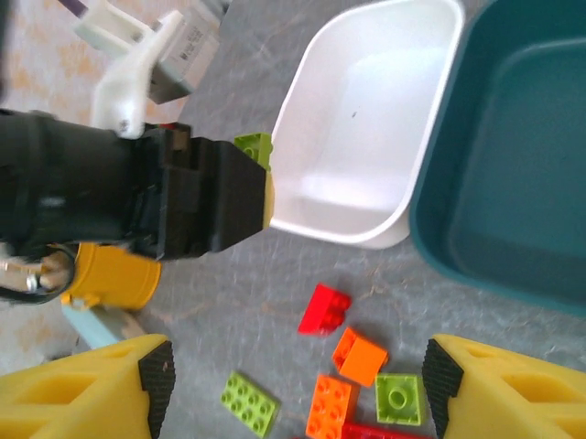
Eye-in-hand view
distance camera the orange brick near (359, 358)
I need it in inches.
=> 11.1 in
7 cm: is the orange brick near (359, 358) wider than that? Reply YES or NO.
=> NO
